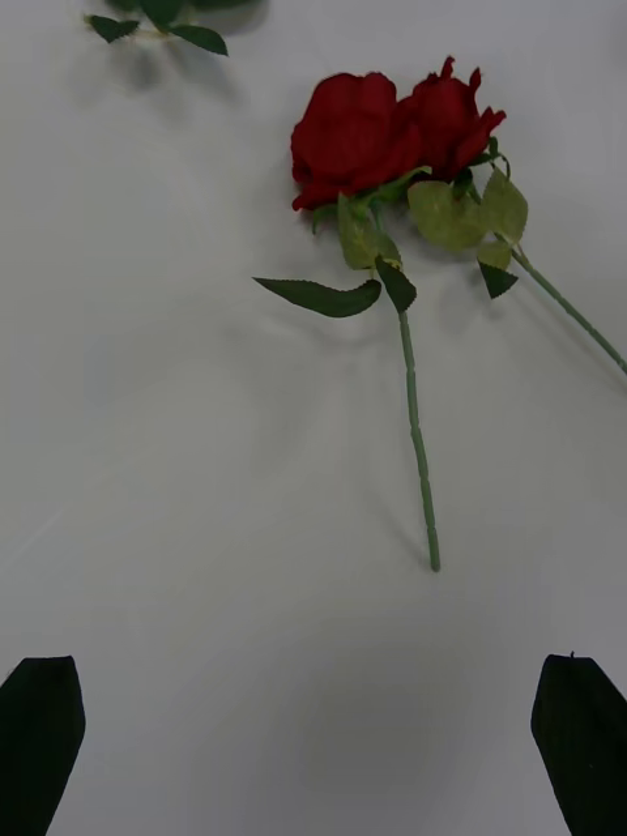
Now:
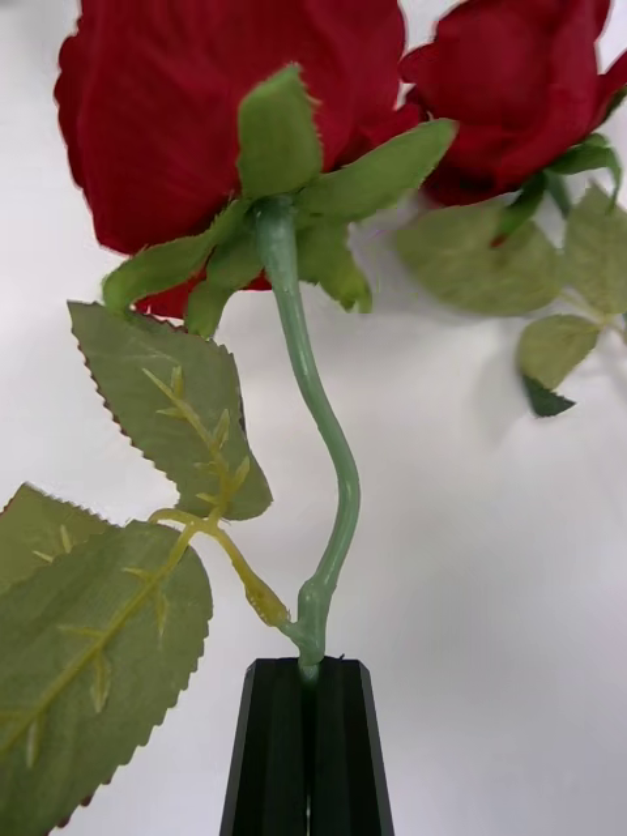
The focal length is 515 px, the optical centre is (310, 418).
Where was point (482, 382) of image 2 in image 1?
[454, 290]
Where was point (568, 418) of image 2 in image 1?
[503, 310]
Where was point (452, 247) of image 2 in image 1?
[431, 206]
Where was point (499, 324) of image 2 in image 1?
[456, 259]
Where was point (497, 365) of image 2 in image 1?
[459, 281]
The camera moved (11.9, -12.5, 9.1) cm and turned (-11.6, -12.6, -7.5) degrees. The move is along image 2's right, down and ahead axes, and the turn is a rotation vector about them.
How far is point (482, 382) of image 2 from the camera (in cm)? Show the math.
In image 1: (454, 290)
Lens distortion: small
Corrected for the turn = (454, 290) rotated by (11.6, 12.6, 7.5) degrees = (630, 184)
Parallax in y = 184 − 382 = -198 px
Pixels from centre = 184 − 418 = -234 px
Depth = (focal length × move down − pixels from centre × move ahead) ÷ parallax = (515 × (-12.5) − (-234) × 9.1) ÷ (-198) = (-6437.5 − (-2129.4)) ÷ (-198) = -4308.1 ÷ (-198) = 21.8 cm
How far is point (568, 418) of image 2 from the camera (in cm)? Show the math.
In image 1: (503, 310)
Lens distortion: small
Corrected for the turn = (503, 310) rotated by (11.6, 12.6, 7.5) degrees = (689, 213)
Parallax in y = 213 − 418 = -205 px
Pixels from centre = 213 − 418 = -205 px
Depth = (focal length × move down − pixels from centre × move ahead) ÷ parallax = (515 × (-12.5) − (-205) × 9.1) ÷ (-205) = (-6437.5 − (-1865.5)) ÷ (-205) = -4572 ÷ (-205) = 22.3 cm
